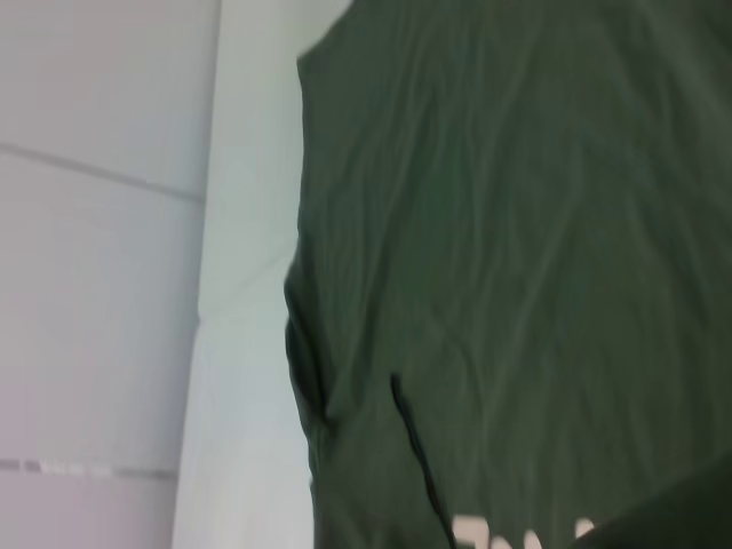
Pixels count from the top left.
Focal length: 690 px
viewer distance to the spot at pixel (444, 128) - 483mm
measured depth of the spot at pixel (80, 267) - 1003mm
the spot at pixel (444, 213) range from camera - 464mm
